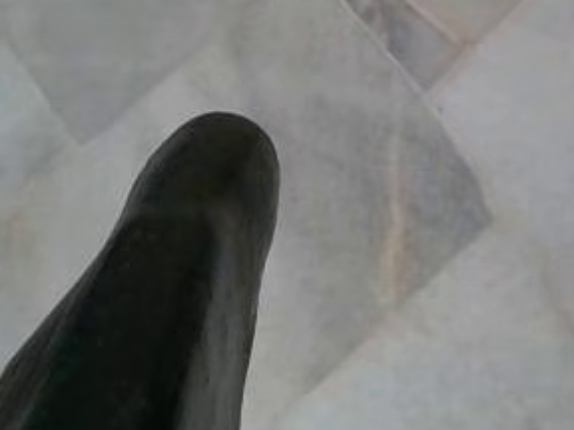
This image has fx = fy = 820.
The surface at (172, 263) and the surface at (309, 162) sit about 62.2 centimetres from each other.
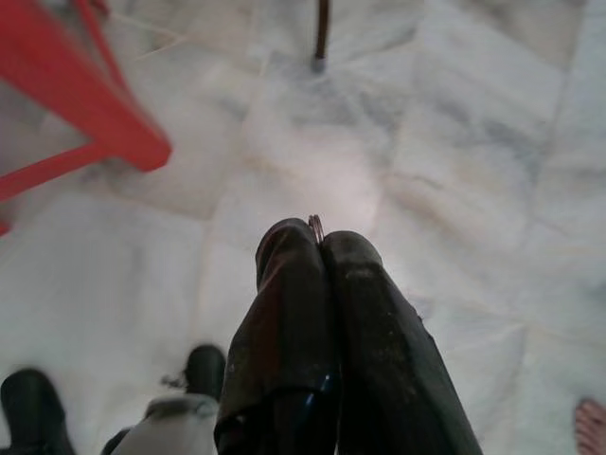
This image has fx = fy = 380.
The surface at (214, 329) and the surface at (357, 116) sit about 44.8 centimetres from each other.
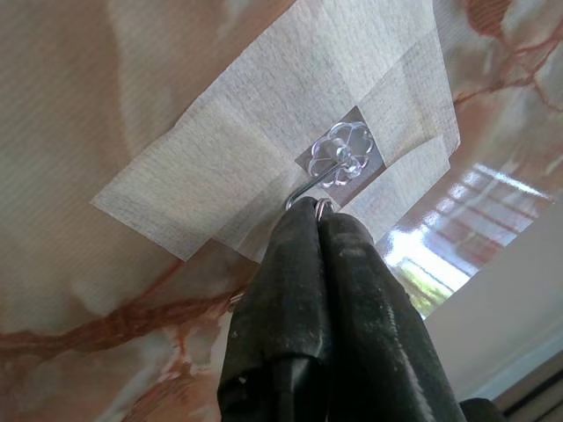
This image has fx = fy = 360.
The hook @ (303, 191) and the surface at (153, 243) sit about 4.8 centimetres from each other.
